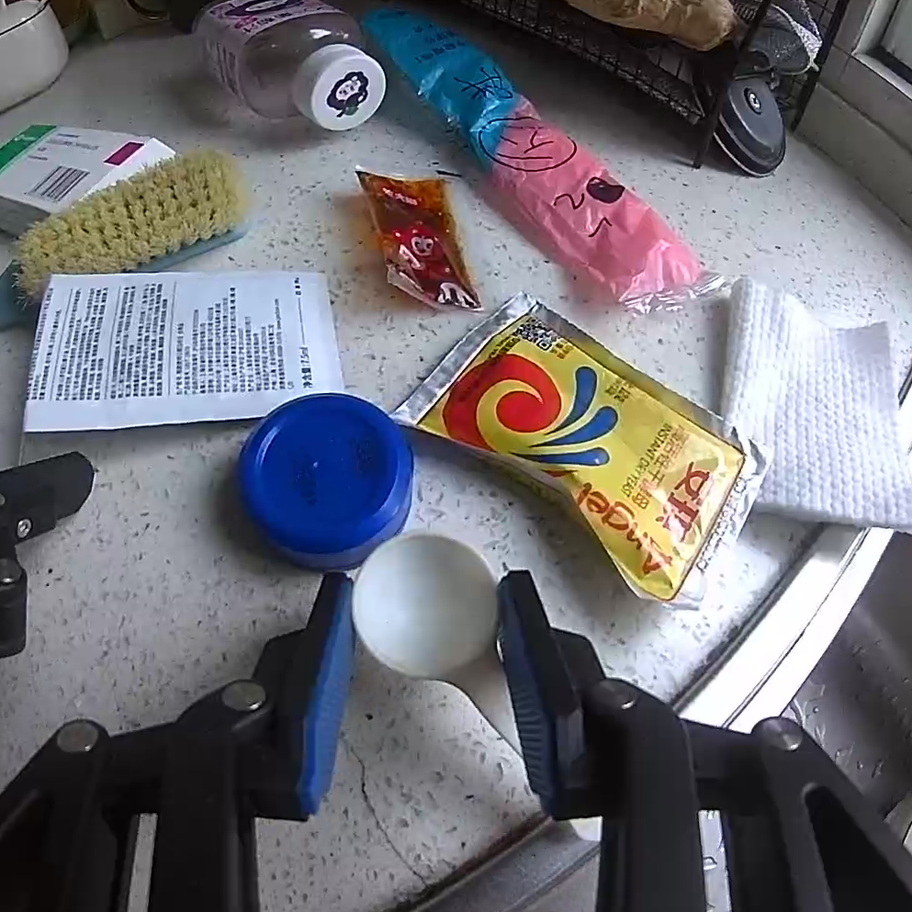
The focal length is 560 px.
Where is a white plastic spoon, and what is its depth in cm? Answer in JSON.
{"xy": [424, 614], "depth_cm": 11.4}
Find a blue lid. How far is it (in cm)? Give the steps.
Pixel: (328, 477)
Edge pixels: (260, 534), (395, 422)
Size in pixels = sqrt((395 - 260)**2 + (534 - 422)**2) = 175 px
Actual size ~ 4.3 cm
Depth = focal length * actual size / size in pixels = 560 * 4.3 / 175 = 13.8 cm
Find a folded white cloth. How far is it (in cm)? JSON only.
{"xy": [815, 408], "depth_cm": 16.1}
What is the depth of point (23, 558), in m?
0.14
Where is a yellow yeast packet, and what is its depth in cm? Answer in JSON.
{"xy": [585, 444], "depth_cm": 15.0}
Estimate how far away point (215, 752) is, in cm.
6.3
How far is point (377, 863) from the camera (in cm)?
10.7
